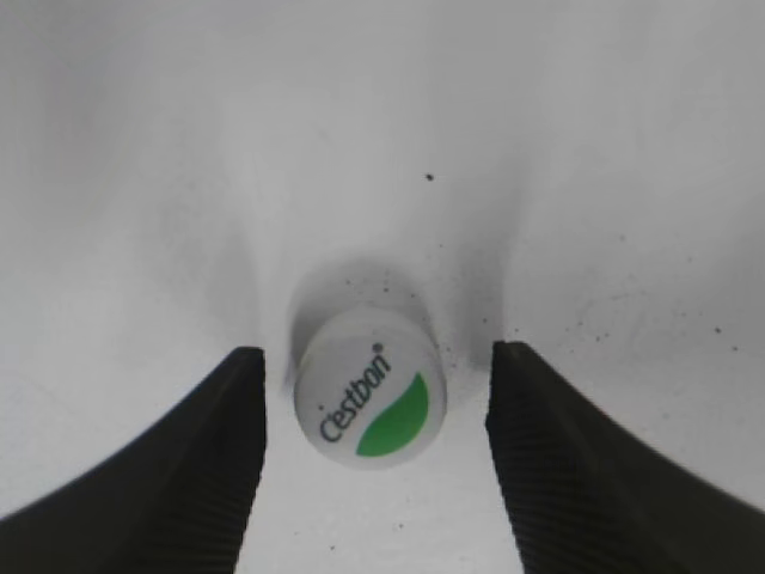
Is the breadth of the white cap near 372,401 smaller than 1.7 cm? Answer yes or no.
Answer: No
